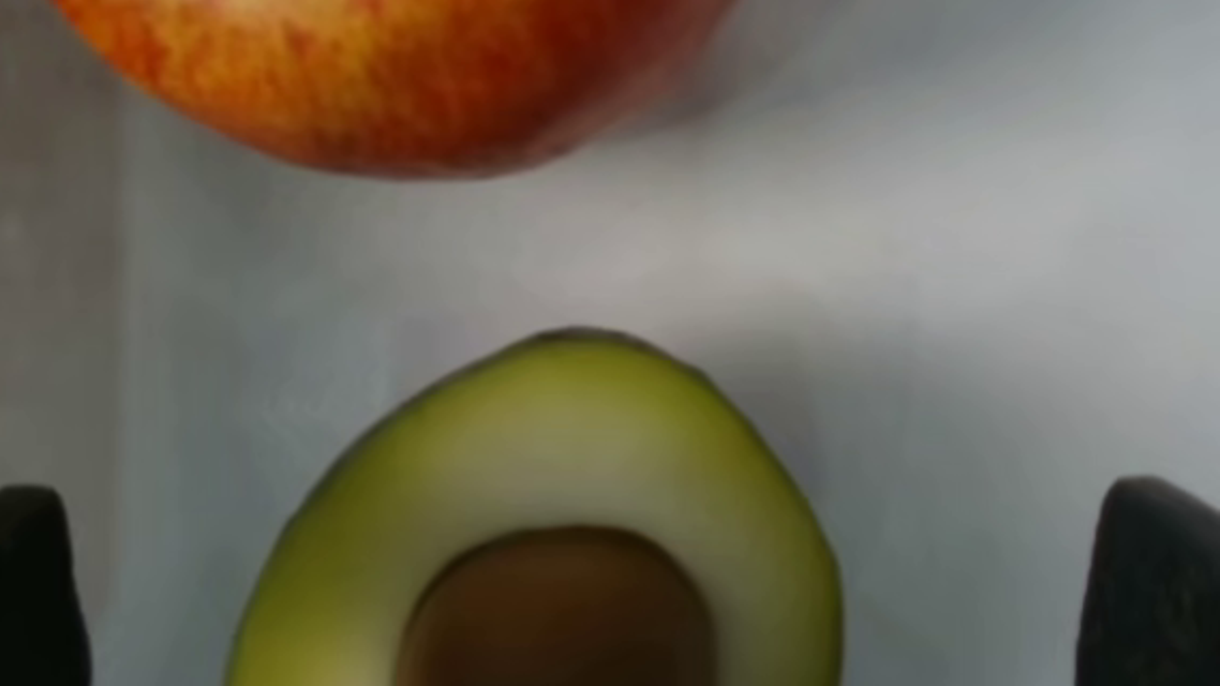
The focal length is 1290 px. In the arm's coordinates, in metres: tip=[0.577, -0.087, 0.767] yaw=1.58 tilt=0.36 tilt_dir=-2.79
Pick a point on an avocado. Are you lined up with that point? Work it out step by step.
Avocado: at (545, 534)
Spot straight below the gripper: (588, 497)
Offset right in the picture ≈ -0.004 m
Offset up in the picture ≈ -0.004 m
Picture right, in the arm's axes = (cos(yaw), sin(yaw)) = (cos(1.58), sin(1.58)) = (-0.009, 1.000)
Picture up, in the arm's axes = (-sin(yaw), cos(yaw)) = (-1.000, -0.009)
Move = offset right × picture right + offset up × picture up = -0.004 × (-0.009, 1.000) + (-0.004) × (-1.000, -0.009) = (0.004, -0.004) m
Target = tip + move = (0.577, -0.087) + (0.004, -0.004) = (0.581, -0.091) m
Length of the move = √(0.004² + (-0.004)²) = 0.006 m
Lined up (within 0.02 m)? 0.006 < 0.02, so yes
